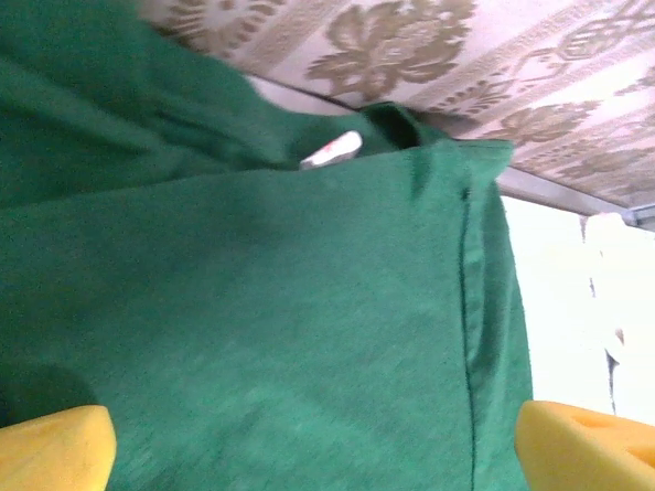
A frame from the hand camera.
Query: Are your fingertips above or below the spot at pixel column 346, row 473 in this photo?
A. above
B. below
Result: A.
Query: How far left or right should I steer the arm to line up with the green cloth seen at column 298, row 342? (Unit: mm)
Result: left 5 mm
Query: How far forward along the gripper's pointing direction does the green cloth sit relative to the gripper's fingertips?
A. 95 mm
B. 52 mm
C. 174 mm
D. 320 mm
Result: B.
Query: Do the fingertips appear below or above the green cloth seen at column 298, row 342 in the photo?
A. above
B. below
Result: B.
